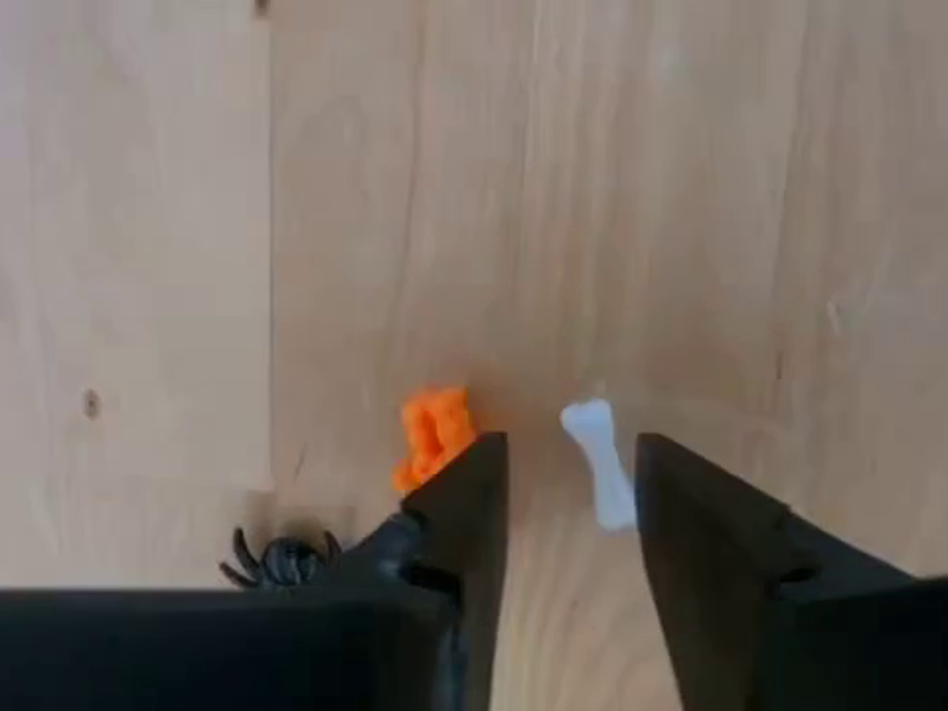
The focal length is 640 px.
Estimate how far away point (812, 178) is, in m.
0.10
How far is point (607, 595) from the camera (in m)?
0.11
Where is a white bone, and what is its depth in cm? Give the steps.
Position in the image: (599, 465)
Edges: (583, 404), (617, 528)
Apparent size = √((617 − 583)² + (528 − 404)²) = 129 px
Actual size ≈ 2.2 cm
Depth = focal length × actual size ÷ apparent size = 640 × 2.2 ÷ 129 = 10.9 cm
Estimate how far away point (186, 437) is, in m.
0.11
